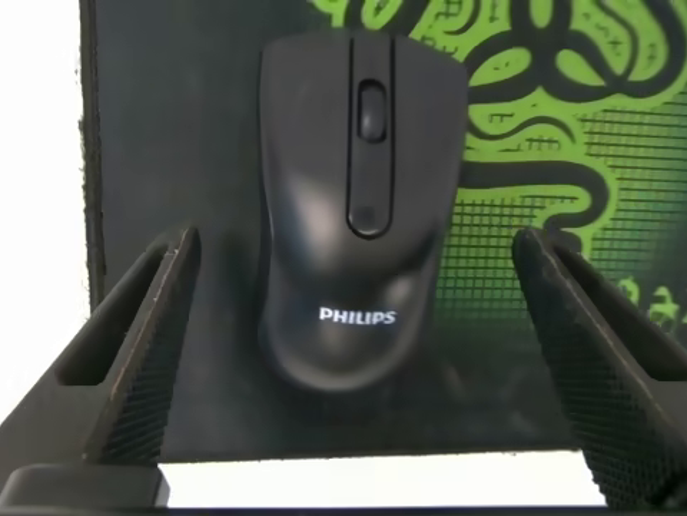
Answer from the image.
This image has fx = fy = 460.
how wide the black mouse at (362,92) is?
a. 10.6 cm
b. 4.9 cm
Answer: b. 4.9 cm
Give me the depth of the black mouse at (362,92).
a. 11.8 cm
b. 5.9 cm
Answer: a. 11.8 cm
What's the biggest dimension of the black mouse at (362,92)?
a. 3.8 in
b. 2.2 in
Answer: a. 3.8 in
